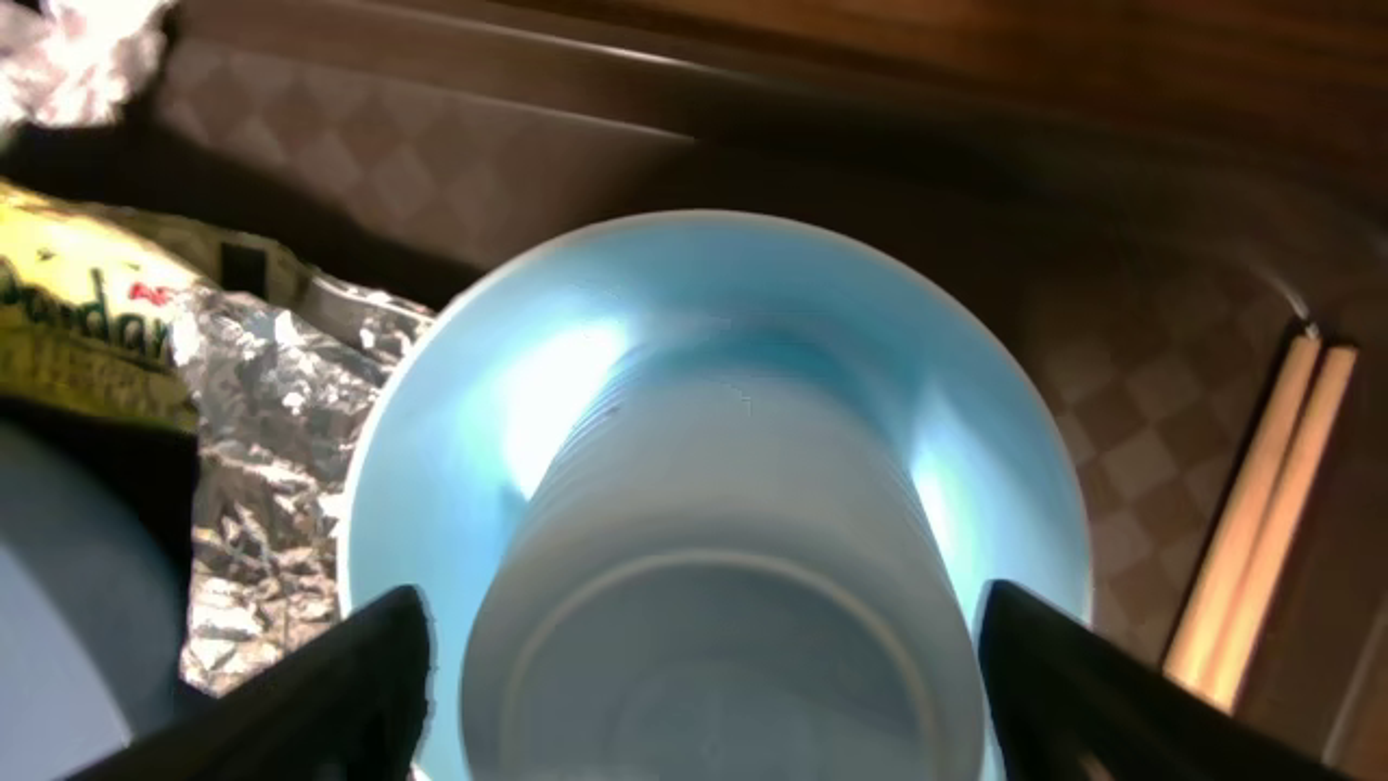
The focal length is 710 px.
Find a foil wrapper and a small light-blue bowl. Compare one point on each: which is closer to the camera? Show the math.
Foil wrapper: at (283, 369), depth ~ 14.9 cm
Small light-blue bowl: at (647, 274), depth ~ 10.9 cm
Compare the depths: 10.9 < 14.9
Answer: small light-blue bowl
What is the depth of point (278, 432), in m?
0.154
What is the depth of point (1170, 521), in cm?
15.2
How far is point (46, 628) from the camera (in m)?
0.122
